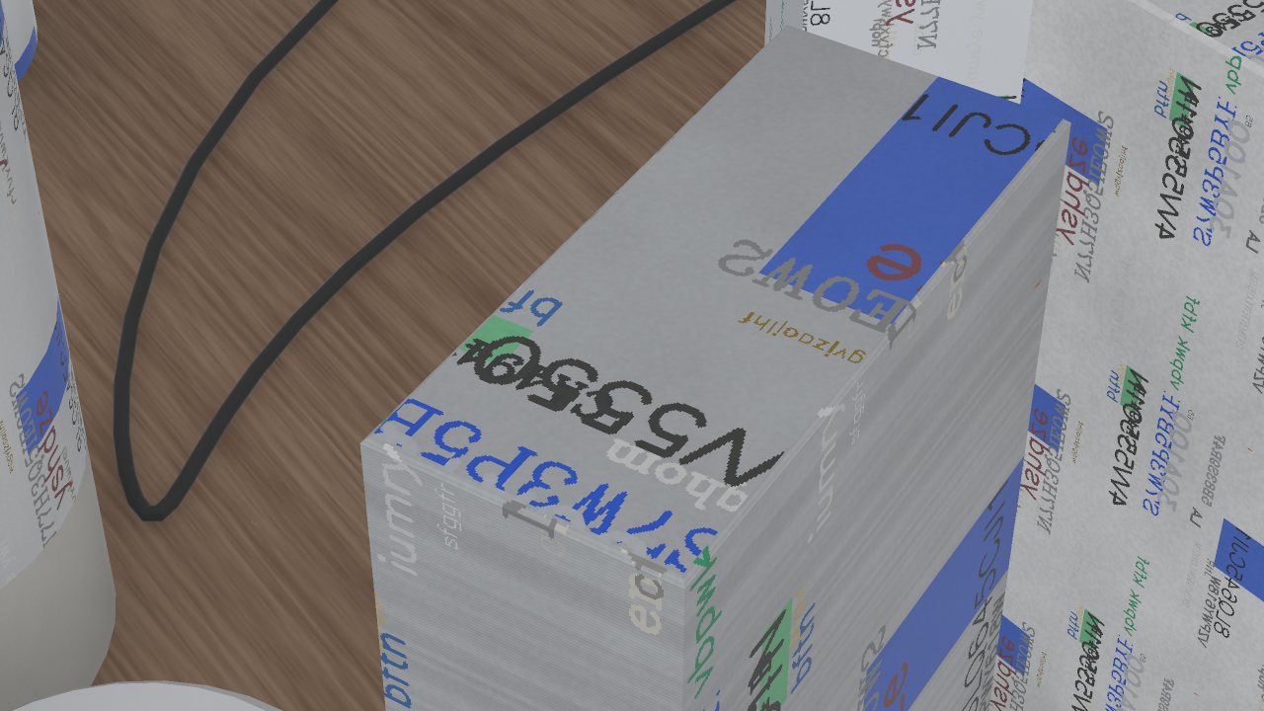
pixel (24, 394) depth from viewpoint: 0.414 meters
farther item, pixel (34, 495) vs pixel (928, 701): pixel (34, 495)
far object pixel (1220, 332) vs pixel (805, 678): pixel (1220, 332)
pixel (1247, 98) distance from lens: 0.328 meters
pixel (34, 495)–pixel (1218, 73) distance: 0.208 meters
pixel (1247, 98) distance from pixel (24, 394): 0.201 meters
sensor-to-pixel (1218, 73) distance: 0.331 meters
